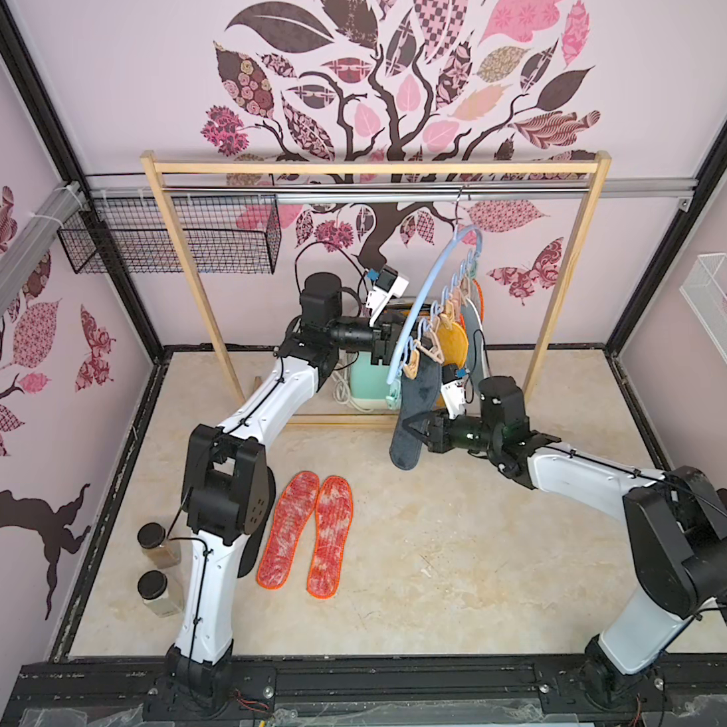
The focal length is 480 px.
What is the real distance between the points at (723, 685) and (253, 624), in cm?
76.8
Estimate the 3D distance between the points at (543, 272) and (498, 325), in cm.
16.3
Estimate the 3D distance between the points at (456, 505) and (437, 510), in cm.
4.0
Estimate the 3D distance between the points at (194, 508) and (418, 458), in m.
0.419
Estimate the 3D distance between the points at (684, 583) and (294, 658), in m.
0.600
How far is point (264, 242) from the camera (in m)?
0.843
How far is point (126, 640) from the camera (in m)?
0.812
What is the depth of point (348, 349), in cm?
80.6
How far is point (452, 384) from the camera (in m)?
0.811
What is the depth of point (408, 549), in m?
0.906
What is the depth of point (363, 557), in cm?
89.7
